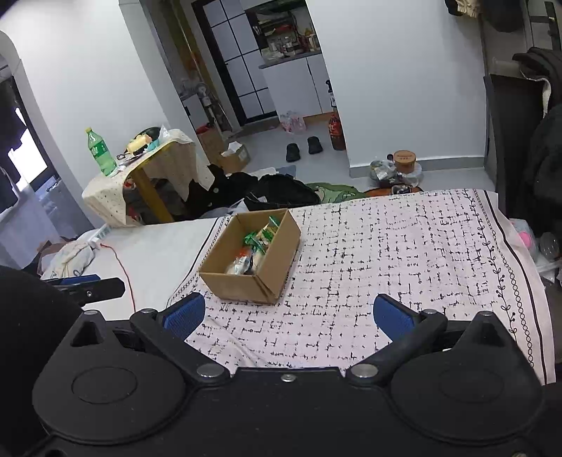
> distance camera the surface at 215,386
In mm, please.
Maybe 51 millimeters.
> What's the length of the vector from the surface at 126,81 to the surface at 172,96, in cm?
They're about 38.7 centimeters apart.
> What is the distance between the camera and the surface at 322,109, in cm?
It's about 249.1 centimeters away.
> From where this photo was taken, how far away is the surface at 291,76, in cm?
Somewhere near 230.9 centimeters.
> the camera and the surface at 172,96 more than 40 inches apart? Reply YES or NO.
YES
